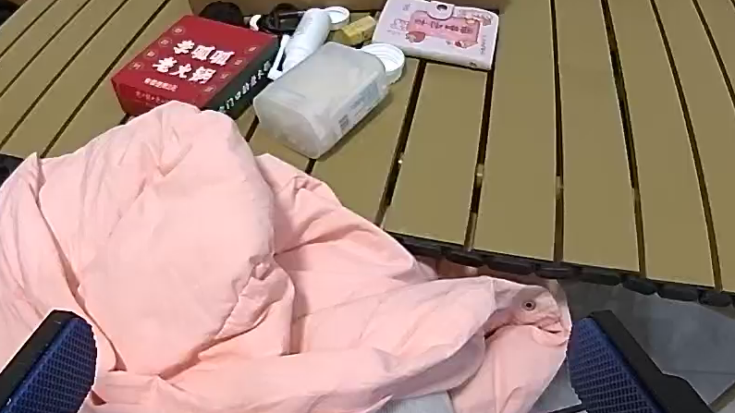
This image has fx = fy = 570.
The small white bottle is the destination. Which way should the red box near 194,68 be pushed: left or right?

Right

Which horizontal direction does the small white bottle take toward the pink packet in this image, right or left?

Right

